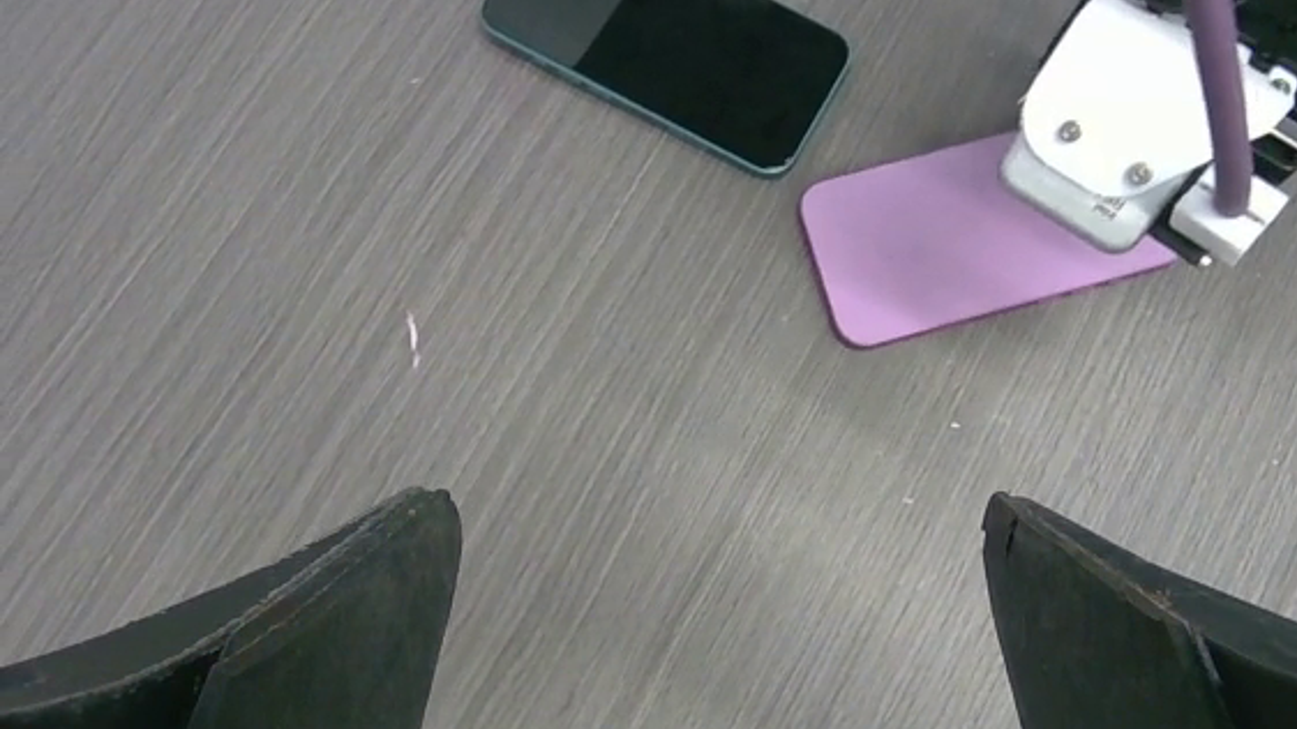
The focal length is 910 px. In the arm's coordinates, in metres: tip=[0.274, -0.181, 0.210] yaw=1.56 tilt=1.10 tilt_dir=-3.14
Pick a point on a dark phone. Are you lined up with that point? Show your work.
Dark phone: pixel (596, 3)
Going straight down, the gripper lands at: (741, 564)
Error right in the image ≈ -0.058 m
Error up in the image ≈ 0.229 m
Image right, in the arm's axes = (cos(yaw), sin(yaw)) = (cos(1.56), sin(1.56)) = (0.011, 1.000)
Image up, in the arm's axes = (-sin(yaw), cos(yaw)) = (-1.000, 0.011)
Move = error right × image right + error up × image up = -0.058 × (0.011, 1.000) + 0.229 × (-1.000, 0.011) = (-0.230, -0.055) m
Target = tip + move = (0.274, -0.181) + (-0.230, -0.055) = (0.044, -0.236) m
Distance to move = √((-0.230)² + (-0.055)²) = 0.236 m
Lined up (within 0.02 m)? 0.236 ≥ 0.02, so no
